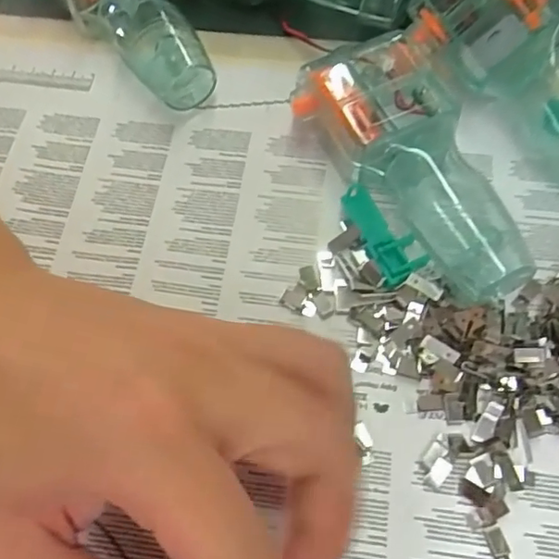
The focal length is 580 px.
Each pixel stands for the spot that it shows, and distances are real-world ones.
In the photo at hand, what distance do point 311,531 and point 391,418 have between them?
5.8 centimetres

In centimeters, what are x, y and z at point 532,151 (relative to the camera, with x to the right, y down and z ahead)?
(10.9, -5.5, 24.9)

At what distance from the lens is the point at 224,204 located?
0.798 feet

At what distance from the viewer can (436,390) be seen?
0.675 feet

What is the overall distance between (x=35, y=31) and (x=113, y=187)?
4.15 inches

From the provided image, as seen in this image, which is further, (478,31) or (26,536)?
(478,31)

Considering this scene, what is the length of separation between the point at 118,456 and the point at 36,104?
7.93 inches

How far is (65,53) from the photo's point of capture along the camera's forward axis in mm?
279

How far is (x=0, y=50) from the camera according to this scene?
0.281m

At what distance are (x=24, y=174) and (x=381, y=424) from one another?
181mm

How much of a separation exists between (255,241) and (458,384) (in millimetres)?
95

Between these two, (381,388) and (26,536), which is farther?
(381,388)

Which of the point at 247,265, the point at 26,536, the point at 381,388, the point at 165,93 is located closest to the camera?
the point at 26,536

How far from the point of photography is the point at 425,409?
20.5 centimetres

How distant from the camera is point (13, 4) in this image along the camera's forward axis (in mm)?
292

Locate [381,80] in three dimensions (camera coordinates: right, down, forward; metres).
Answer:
(0.042, -0.081, 0.234)

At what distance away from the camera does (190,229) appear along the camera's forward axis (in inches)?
9.37

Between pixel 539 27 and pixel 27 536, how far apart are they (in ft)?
0.822

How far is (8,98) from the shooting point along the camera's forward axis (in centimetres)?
26.8

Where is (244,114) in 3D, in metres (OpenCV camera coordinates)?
(-0.016, -0.075, 0.261)

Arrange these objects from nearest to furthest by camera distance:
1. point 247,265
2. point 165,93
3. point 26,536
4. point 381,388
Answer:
1. point 26,536
2. point 381,388
3. point 247,265
4. point 165,93

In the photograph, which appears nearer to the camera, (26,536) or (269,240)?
(26,536)

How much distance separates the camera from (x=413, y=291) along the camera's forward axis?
21.6 centimetres
